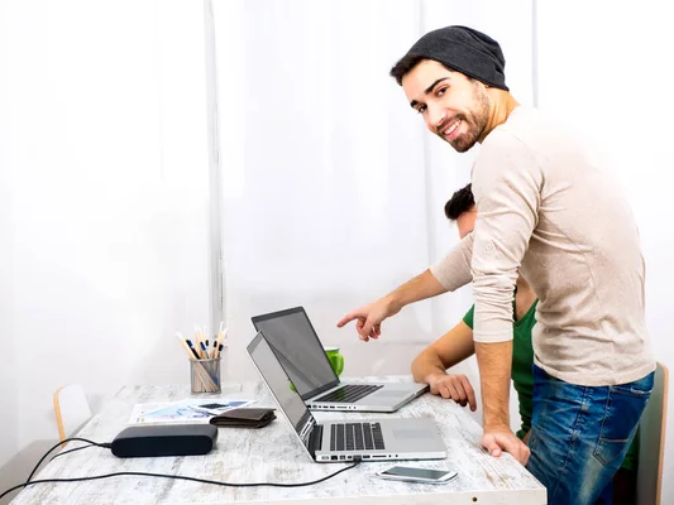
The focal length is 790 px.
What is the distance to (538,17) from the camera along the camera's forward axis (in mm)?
2959

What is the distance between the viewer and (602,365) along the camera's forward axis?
5.26ft

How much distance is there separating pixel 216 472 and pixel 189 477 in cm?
7

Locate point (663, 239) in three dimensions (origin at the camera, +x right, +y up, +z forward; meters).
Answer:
(1.22, 0.05, 2.92)

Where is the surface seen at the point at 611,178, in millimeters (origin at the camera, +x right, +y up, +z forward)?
(563, 152, 1611)

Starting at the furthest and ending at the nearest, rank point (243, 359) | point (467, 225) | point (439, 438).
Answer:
point (243, 359), point (467, 225), point (439, 438)

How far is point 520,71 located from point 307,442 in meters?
1.94

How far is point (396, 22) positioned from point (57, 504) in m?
2.17

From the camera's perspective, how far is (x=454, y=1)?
2914 mm

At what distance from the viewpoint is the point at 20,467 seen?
9.37ft

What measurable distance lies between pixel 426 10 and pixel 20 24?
1462 millimetres

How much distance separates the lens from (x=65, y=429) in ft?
7.19

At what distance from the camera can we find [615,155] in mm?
2981

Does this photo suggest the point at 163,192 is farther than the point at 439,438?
Yes

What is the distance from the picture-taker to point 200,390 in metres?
2.21

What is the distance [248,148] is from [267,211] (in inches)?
9.5

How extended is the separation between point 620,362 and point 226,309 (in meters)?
1.61

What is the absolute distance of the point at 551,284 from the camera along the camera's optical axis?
1.63 meters

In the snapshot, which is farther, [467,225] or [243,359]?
[243,359]

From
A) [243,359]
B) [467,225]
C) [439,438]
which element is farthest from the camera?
[243,359]

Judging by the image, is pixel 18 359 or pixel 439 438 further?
pixel 18 359

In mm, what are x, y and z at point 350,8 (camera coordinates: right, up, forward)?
(51, 898, 2892)

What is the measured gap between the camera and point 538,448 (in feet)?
5.53
